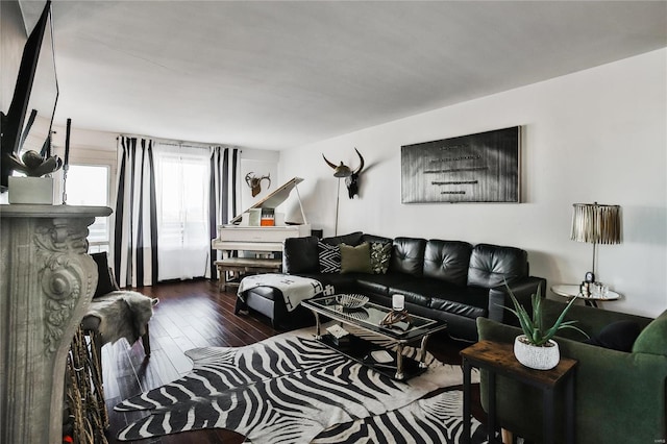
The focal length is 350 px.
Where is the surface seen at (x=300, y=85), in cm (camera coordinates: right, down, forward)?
(-32, -132, 340)

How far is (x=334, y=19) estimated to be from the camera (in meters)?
2.20

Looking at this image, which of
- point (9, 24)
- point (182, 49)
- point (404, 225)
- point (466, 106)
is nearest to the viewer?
point (9, 24)

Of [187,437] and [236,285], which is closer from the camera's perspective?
[187,437]

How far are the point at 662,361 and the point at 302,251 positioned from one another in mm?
3560

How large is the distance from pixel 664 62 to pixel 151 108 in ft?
16.0

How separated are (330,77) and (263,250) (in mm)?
2983

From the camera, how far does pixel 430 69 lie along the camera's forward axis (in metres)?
3.02

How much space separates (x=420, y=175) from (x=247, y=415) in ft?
10.8

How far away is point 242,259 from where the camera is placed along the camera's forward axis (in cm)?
567

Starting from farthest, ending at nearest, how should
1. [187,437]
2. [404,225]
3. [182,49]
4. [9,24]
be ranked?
[404,225] → [182,49] → [187,437] → [9,24]

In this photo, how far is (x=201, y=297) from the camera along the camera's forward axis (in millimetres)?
5062

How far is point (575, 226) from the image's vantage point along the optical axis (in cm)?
285

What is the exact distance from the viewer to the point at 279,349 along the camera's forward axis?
3.14 meters

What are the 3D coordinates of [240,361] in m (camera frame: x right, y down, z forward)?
(-0.77, 1.16, 2.92)

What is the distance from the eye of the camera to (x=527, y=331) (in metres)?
1.59

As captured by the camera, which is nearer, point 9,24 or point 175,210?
point 9,24

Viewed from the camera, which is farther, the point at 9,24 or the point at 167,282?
the point at 167,282

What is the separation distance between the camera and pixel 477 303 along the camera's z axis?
9.86ft

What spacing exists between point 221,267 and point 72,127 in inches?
114

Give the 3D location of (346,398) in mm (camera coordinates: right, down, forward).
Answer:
(86, 1172, 2330)

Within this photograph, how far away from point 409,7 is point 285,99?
201 cm

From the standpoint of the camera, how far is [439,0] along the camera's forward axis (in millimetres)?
2004
